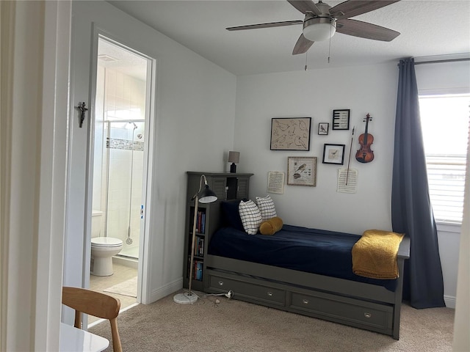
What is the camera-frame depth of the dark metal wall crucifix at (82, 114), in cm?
259.8
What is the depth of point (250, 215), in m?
3.748
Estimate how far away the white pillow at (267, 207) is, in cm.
420.7
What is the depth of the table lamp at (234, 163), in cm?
443.8
